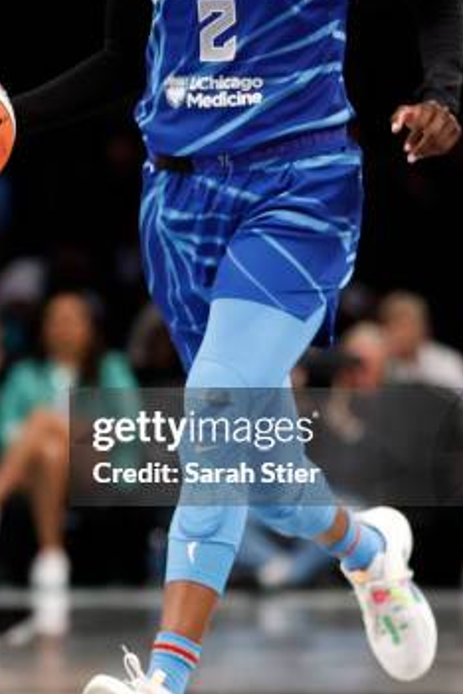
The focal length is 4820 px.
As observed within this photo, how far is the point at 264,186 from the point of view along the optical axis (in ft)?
29.4

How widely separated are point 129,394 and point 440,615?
10.6 ft

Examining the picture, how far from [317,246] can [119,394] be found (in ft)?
23.8

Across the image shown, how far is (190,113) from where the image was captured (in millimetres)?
9016

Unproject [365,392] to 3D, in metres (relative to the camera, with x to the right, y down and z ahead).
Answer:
(0.54, 0.18, 19.55)

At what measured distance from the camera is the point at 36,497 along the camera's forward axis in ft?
65.6

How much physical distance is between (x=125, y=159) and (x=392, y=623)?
45.8ft

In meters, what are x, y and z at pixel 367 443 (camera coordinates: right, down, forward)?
(0.55, 0.39, 19.59)

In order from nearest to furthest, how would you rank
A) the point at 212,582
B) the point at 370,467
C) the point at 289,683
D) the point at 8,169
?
the point at 212,582, the point at 289,683, the point at 370,467, the point at 8,169

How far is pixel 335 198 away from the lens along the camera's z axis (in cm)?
906

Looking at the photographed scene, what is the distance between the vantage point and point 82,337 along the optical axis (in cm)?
1961

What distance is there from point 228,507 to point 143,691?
62 cm

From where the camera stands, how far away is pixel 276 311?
8.87 meters

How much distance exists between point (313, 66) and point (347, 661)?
590 centimetres

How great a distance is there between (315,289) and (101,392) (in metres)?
8.45

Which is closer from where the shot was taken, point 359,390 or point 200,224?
point 200,224

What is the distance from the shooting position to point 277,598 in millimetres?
20313

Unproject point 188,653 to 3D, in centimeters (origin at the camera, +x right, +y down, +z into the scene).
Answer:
(-8, 54, 858)

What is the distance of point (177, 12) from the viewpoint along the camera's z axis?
355 inches

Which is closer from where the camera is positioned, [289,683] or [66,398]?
[289,683]

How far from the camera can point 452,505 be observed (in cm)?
2074

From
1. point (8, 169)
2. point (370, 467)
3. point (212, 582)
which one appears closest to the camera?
point (212, 582)

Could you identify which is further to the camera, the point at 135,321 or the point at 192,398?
the point at 135,321
